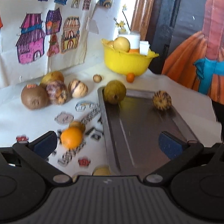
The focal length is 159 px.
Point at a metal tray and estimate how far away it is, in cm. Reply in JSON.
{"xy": [138, 134], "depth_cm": 30.6}
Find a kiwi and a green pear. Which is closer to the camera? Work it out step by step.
Kiwi: pixel (34, 97), depth: about 28.1 cm
Green pear: pixel (114, 91), depth: about 36.0 cm
Comparison: 28.1 < 36.0
Answer: kiwi
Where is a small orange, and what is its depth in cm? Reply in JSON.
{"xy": [71, 137], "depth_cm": 23.0}
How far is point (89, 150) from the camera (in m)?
0.245
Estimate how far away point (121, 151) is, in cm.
25.6
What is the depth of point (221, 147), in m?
0.077
